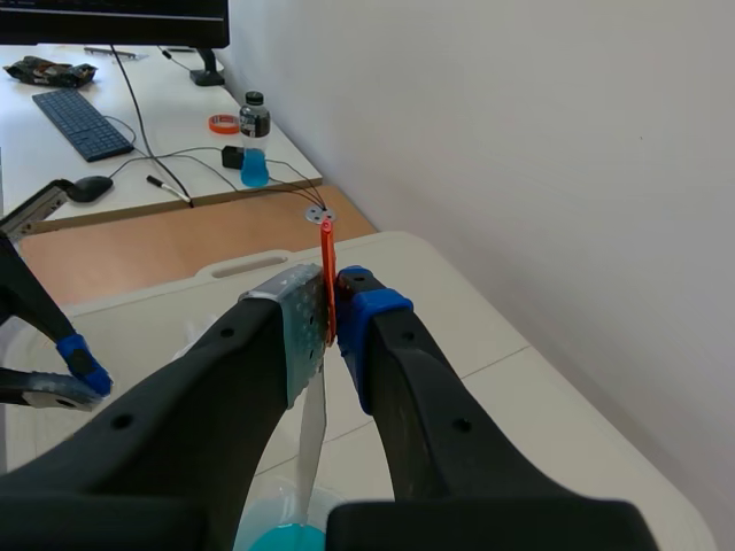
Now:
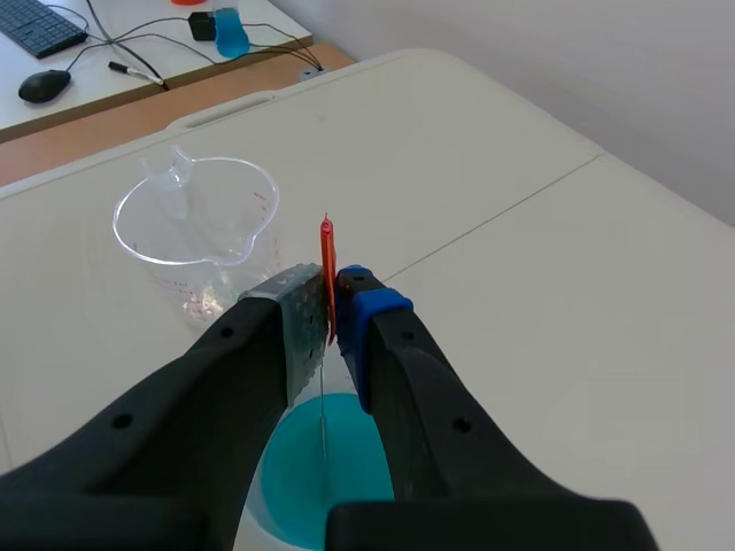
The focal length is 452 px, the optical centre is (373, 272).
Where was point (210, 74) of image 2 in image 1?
[231, 198]
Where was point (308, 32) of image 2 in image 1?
[319, 174]
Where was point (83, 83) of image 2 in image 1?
[122, 190]
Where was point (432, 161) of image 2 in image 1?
hidden
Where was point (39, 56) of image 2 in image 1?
[89, 160]
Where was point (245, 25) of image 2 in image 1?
[267, 161]
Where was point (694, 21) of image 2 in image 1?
[602, 256]
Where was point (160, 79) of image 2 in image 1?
[188, 198]
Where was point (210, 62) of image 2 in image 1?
[233, 188]
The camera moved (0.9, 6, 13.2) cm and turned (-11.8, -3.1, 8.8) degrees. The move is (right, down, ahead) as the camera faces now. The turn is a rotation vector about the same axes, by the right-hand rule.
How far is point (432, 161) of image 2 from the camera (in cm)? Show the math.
Match in image 1: hidden, so can't triangulate
Estimated depth ≈ 43.4 cm
